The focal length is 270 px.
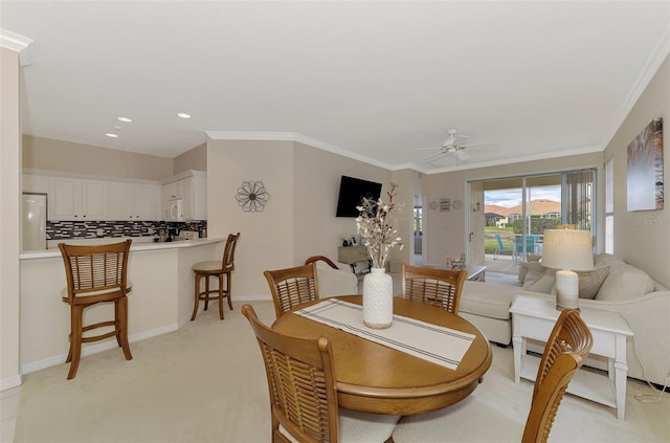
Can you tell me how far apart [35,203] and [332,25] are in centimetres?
527

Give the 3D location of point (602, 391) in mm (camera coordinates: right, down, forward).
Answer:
(1856, 1177, 1880)

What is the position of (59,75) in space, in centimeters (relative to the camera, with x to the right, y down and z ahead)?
(-266, -140, 261)

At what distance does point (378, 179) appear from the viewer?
20.6ft

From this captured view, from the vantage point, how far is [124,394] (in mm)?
1972

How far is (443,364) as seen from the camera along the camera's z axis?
1.06m

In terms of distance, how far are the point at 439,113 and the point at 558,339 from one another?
10.1 ft

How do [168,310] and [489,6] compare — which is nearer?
[489,6]

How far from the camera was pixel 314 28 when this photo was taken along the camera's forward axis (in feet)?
6.38

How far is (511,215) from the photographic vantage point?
6570 millimetres

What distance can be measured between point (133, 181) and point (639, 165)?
23.9 feet

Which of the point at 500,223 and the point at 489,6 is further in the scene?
the point at 500,223

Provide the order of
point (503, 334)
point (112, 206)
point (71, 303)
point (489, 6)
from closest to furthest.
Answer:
point (489, 6)
point (71, 303)
point (503, 334)
point (112, 206)

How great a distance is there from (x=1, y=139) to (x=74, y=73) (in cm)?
100

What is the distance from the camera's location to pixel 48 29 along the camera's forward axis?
6.53 feet

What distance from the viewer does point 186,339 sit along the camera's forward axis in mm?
2850

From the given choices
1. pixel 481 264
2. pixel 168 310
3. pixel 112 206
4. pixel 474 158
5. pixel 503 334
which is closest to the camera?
pixel 503 334

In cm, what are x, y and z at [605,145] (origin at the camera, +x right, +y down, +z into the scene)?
(472, -133, 472)

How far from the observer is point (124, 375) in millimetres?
2201

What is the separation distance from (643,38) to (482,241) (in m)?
5.58

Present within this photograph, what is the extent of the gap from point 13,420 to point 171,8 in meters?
2.83

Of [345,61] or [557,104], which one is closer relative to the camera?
[345,61]

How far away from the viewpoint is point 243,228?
426 cm
